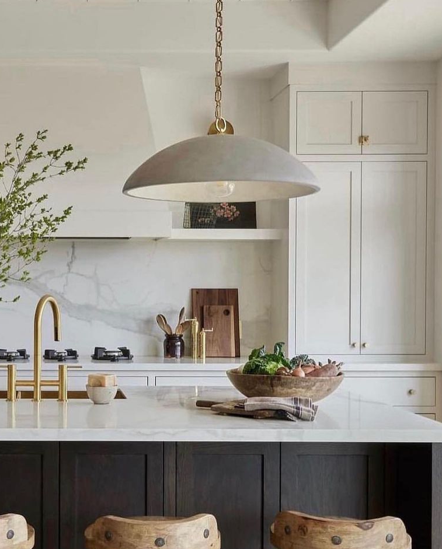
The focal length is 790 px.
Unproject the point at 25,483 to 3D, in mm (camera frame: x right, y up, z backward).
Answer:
(-647, -693, -2588)

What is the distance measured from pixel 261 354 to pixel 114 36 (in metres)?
2.46

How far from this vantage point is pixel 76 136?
15.0 ft

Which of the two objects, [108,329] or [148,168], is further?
[108,329]

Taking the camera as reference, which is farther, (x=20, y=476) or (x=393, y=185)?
(x=393, y=185)

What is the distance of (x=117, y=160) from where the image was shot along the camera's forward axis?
456cm

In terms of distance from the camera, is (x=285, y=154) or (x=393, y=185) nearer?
(x=285, y=154)

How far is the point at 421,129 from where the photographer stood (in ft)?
15.6

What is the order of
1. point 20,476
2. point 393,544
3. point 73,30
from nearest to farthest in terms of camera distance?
point 393,544, point 20,476, point 73,30

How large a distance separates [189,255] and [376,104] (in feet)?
4.95

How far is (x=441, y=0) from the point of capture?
372 cm

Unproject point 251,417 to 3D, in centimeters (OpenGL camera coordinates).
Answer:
(10, -47, -256)

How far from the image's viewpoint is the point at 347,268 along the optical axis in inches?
187

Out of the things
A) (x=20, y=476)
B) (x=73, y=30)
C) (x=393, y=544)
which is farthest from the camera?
(x=73, y=30)

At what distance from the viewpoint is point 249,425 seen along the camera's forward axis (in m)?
2.42

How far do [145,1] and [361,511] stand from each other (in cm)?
310

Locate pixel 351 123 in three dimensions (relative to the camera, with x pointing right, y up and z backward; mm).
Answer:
(779, 897, -4724)

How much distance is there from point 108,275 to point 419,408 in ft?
6.91

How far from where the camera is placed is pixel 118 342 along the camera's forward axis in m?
5.07

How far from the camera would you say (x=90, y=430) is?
233cm

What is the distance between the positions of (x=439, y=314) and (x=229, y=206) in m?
1.49

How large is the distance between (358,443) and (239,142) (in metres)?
1.08

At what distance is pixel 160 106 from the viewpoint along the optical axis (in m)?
5.15
